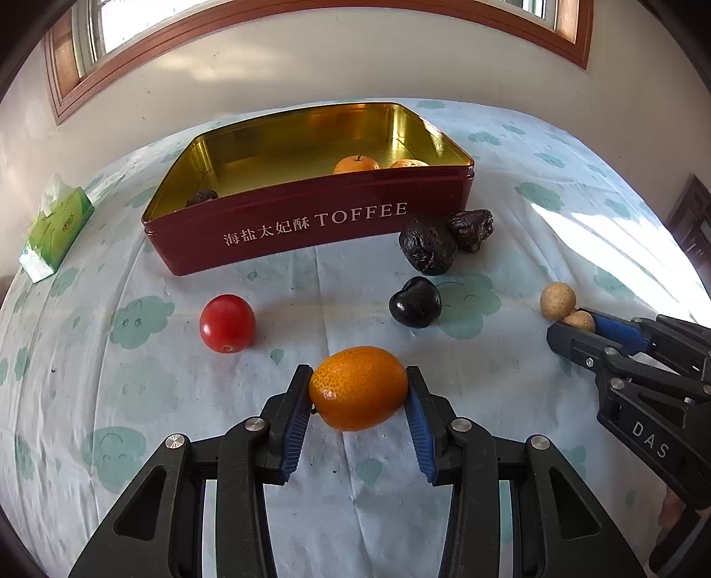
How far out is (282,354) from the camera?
13.8 centimetres

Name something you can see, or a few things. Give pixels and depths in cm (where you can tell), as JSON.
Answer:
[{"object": "glossy orange oval citrus fruit", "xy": [357, 388], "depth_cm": 9.5}, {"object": "wood-framed window", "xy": [229, 13]}]

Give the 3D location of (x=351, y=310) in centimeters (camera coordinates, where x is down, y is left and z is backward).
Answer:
(0.5, 0.3, -15.3)

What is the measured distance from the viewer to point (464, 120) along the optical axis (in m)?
0.358

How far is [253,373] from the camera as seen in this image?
13.1 centimetres

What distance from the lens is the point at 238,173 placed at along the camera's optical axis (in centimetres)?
25.3

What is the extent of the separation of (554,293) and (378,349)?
11.6cm

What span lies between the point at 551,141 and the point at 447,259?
0.490m

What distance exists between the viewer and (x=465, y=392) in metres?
0.123

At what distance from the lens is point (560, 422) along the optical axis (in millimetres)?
107

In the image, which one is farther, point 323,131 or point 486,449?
point 323,131

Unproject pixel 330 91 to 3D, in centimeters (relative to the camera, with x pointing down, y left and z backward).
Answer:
(-47.4, 5.9, -48.5)

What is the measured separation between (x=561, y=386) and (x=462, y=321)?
7.4 centimetres

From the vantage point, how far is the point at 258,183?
0.237m

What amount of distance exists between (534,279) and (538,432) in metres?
0.105

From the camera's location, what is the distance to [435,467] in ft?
0.209

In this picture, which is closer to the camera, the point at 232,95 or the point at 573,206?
the point at 573,206

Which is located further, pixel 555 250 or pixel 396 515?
pixel 555 250
